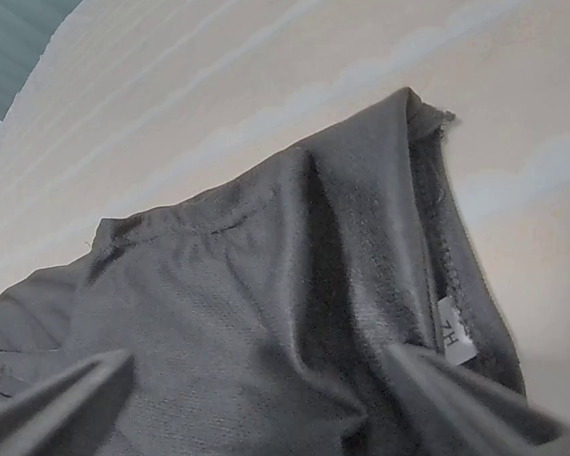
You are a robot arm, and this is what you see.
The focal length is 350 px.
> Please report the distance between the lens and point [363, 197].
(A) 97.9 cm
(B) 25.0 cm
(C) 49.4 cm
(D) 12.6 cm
(D)
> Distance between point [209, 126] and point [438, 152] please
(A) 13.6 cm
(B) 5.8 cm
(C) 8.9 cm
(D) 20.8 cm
(A)
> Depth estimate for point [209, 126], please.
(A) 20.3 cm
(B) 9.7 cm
(A)
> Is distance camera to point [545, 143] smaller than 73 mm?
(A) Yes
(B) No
(B)
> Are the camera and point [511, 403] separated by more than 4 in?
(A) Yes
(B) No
(B)
